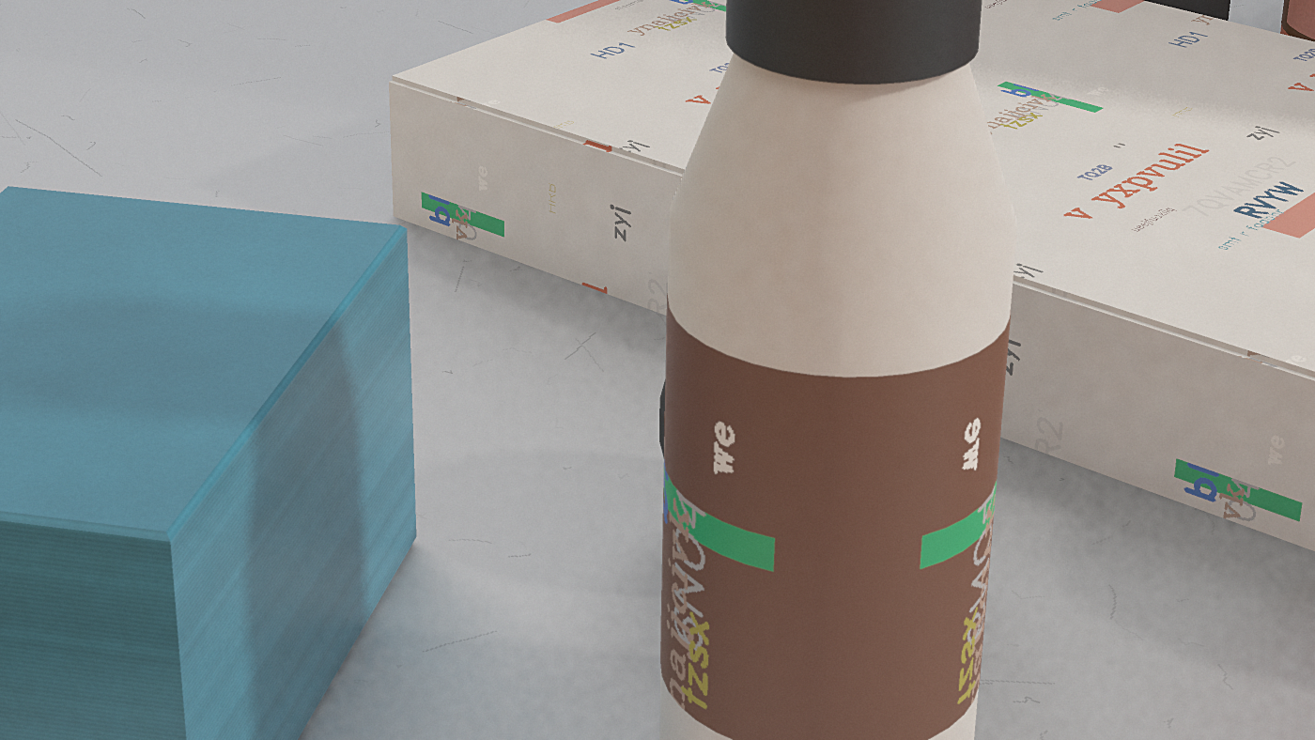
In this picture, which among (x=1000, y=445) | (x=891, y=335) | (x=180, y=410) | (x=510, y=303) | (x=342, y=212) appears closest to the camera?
(x=891, y=335)

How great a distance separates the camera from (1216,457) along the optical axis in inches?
16.06

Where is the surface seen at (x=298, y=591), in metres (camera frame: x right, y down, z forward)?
(-0.048, 0.030, 0.344)

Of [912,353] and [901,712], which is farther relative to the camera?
[901,712]

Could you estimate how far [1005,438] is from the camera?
43.4cm

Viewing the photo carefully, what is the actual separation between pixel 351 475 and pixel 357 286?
0.03 meters

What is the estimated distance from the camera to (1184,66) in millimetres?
515

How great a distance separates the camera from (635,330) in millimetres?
470

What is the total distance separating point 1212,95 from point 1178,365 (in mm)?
110

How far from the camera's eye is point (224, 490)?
1.021 ft

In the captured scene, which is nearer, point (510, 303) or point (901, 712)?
point (901, 712)

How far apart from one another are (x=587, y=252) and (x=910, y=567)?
181 mm

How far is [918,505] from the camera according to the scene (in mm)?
311

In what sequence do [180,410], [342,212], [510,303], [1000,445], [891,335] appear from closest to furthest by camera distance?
[891,335] → [180,410] → [1000,445] → [510,303] → [342,212]

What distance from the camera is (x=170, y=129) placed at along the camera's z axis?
21.91 inches

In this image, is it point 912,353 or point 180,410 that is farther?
point 180,410

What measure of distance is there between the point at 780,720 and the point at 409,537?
0.09 m

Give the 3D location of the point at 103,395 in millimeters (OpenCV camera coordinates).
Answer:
(-70, 3, 326)

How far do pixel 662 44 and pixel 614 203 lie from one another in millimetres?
60

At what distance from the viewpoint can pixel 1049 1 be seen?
550 millimetres

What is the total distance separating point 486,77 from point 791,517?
0.698ft

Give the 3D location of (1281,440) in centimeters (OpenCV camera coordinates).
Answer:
(9.7, 1.1, 39.9)

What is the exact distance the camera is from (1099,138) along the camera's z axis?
18.84 inches
